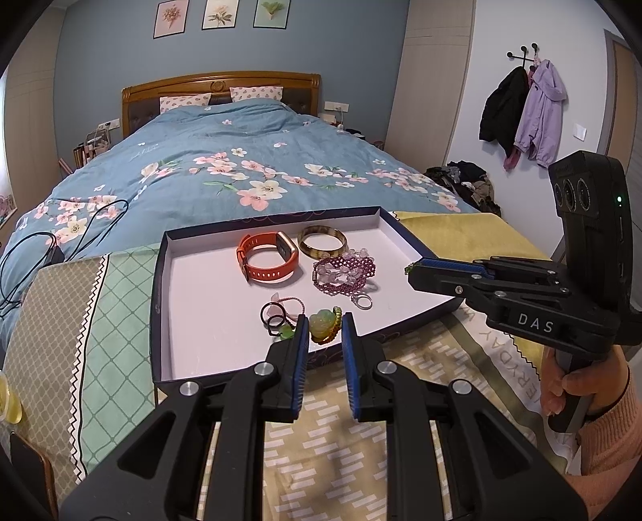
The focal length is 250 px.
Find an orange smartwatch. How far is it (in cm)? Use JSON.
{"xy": [286, 248], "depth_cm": 26.4}
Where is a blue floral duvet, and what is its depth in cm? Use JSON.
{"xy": [197, 165], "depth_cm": 59.2}
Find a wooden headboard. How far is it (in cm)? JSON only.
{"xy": [141, 100], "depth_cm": 131.4}
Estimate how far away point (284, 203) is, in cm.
52.8
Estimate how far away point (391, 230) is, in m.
0.343
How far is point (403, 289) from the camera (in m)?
0.268
